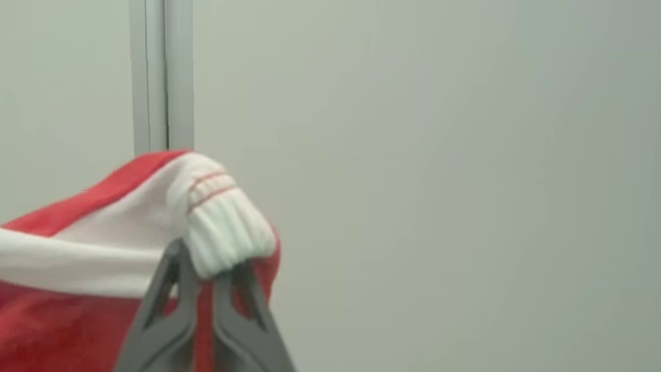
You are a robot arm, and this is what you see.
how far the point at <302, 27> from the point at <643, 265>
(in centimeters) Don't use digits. Thirty-nine centimetres.
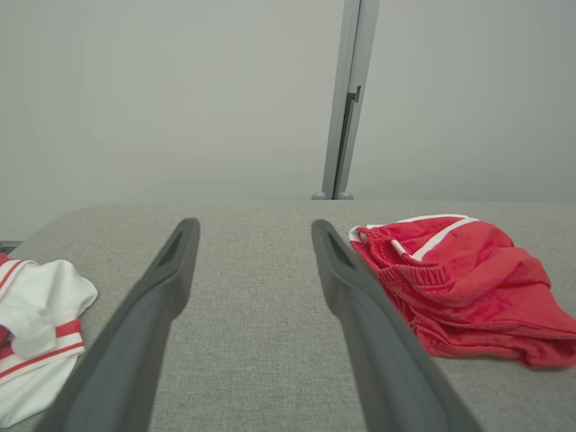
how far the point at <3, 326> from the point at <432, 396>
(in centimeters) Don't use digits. Twenty-seven centimetres.
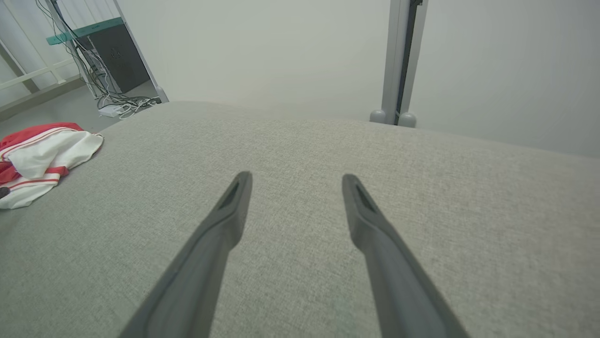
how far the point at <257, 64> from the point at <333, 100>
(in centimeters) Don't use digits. Twenty-five centimetres.
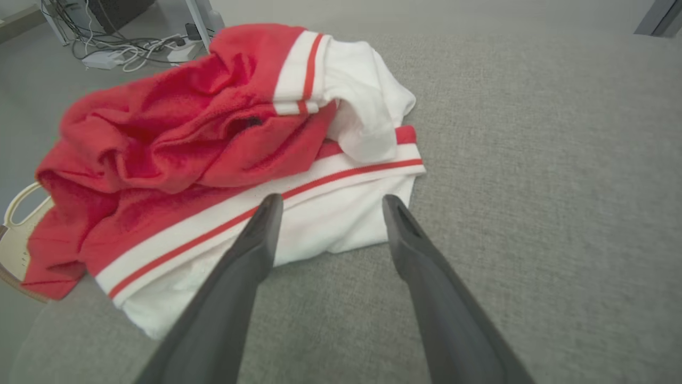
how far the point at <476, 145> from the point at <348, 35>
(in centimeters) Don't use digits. Twenty-one centimetres.
